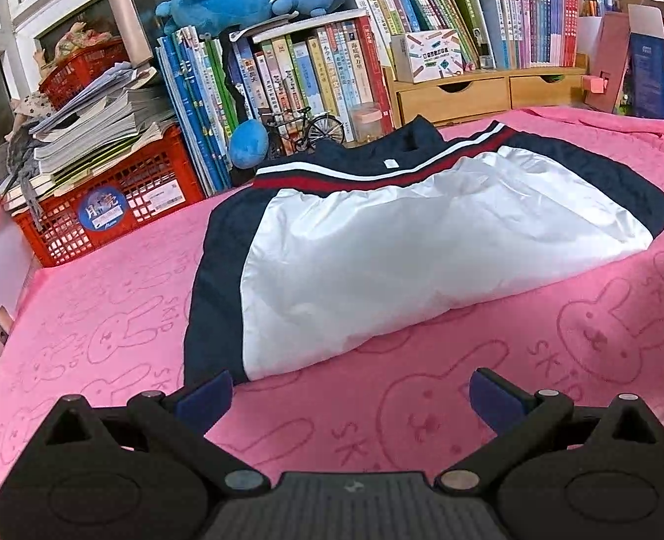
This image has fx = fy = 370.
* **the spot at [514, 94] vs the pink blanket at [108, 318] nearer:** the pink blanket at [108, 318]
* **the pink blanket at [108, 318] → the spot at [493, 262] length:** 39cm
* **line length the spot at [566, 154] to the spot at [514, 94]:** 36cm
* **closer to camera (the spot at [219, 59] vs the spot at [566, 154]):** the spot at [566, 154]
